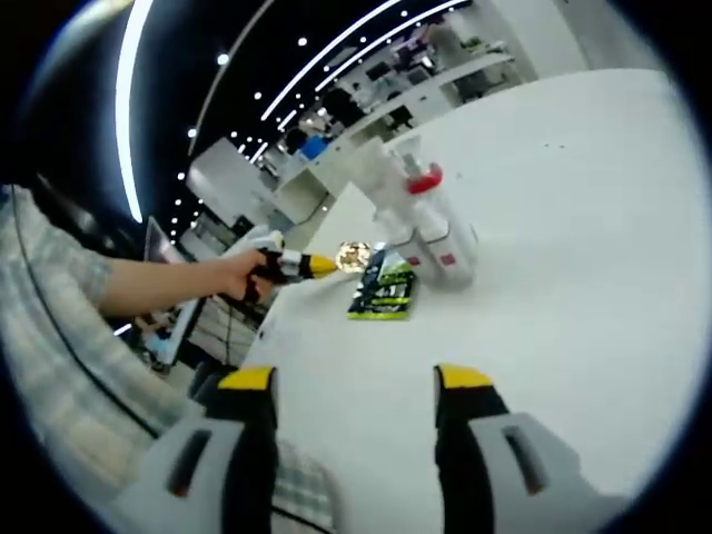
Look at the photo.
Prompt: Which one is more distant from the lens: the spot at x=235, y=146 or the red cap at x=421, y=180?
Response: The spot at x=235, y=146

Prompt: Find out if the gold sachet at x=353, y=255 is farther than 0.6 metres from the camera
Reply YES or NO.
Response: NO

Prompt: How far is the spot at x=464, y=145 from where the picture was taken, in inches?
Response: 19 inches

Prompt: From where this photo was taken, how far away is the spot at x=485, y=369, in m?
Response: 0.18 metres

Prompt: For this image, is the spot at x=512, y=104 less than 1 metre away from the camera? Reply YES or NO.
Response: YES

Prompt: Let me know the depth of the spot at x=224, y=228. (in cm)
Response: 479 centimetres

